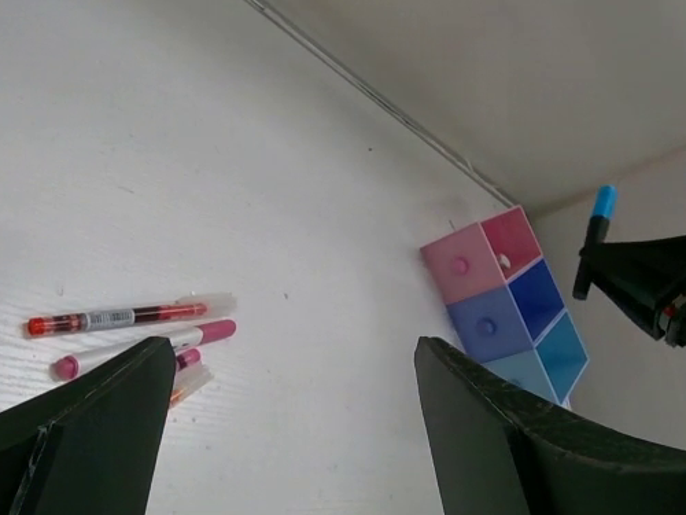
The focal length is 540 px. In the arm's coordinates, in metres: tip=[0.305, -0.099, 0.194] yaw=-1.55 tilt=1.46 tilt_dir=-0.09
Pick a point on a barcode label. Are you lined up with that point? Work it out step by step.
Barcode label: pixel (122, 317)
Going straight down, the gripper lands at: (42, 456)
Error right in the image ≈ 0.025 m
Error up in the image ≈ 0.084 m
Image right, in the arm's axes = (cos(yaw), sin(yaw)) = (cos(-1.55), sin(-1.55)) = (0.021, -1.000)
Image up, in the arm's axes = (-sin(yaw), cos(yaw)) = (1.000, 0.021)
Move = error right * image right + error up * image up = 0.025 * (0.021, -1.000) + 0.084 * (1.000, 0.021) = (0.085, -0.023) m
Target = tip + move = (0.305, -0.099) + (0.085, -0.023) = (0.390, -0.122) m
Distance to move = sqrt(0.085^2 + (-0.023)^2) = 0.088 m
Lined up (within 0.02 m)? 0.088 >= 0.02, so no
